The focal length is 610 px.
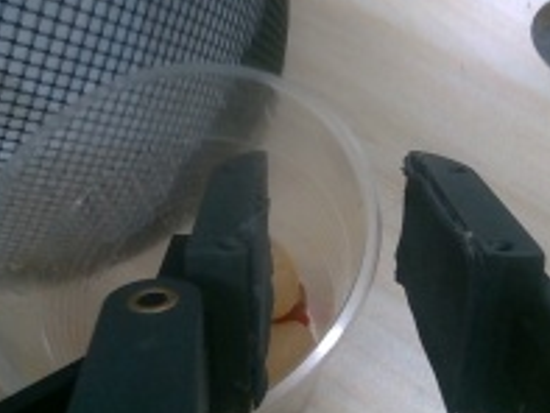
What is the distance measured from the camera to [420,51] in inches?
9.28

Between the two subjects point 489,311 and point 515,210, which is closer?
point 489,311

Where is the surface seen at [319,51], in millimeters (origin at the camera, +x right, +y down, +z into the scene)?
(18, -62, 237)

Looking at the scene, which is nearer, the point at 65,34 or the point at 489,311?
the point at 489,311

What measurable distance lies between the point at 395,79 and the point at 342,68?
0.021 meters

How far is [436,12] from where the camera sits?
0.243m

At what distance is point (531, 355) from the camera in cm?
7.3

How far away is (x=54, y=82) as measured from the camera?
0.122 meters

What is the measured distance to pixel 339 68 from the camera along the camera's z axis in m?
0.234

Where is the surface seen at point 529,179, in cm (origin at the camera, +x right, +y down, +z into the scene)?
(8.9, -1.0, 21.0)

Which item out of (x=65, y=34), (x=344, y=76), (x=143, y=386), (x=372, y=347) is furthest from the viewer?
(x=344, y=76)

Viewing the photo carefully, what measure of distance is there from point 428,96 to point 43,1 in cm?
15.6

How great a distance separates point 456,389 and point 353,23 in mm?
190

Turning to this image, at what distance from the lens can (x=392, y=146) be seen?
0.716ft

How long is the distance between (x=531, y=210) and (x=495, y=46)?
2.81 inches

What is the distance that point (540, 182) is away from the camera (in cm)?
21.0

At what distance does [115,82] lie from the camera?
11.8cm
